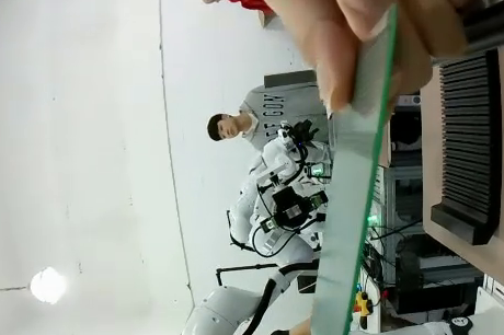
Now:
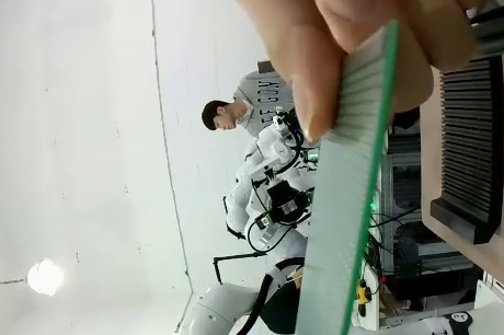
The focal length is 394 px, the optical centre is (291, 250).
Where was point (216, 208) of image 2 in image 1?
[219, 222]
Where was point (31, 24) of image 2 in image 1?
[39, 34]
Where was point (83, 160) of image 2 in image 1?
[88, 171]
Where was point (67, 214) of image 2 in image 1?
[71, 224]
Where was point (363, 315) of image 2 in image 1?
[364, 327]
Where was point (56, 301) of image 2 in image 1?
[58, 311]
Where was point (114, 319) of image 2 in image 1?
[115, 330]
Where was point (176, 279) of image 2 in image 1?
[179, 292]
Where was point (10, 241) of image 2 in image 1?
[13, 249]
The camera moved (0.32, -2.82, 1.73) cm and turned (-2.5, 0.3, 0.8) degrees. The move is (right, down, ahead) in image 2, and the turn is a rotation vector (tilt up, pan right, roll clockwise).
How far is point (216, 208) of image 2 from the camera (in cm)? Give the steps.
Same point in image 1: (219, 222)
Lens distortion: small
Without the rotation = (219, 222) rotated by (2.5, -0.3, -0.8) degrees = (216, 206)
Disparity in y = 206 - 208 = -2 px, too small to triangulate
Depth: about 492.9 cm
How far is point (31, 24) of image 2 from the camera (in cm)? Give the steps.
Same point in image 1: (39, 34)
Lens distortion: too large to triangulate
Depth: about 356.0 cm
